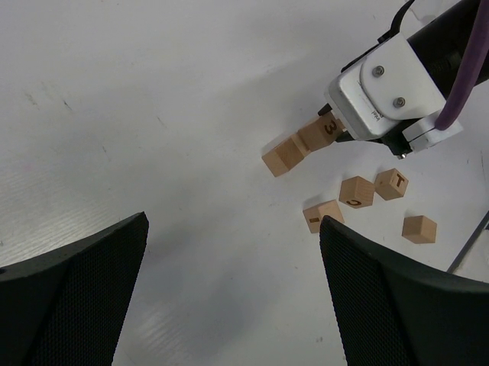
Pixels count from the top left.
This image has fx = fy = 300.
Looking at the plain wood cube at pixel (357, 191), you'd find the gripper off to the left in this shot.
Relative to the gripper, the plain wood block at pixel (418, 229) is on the right.
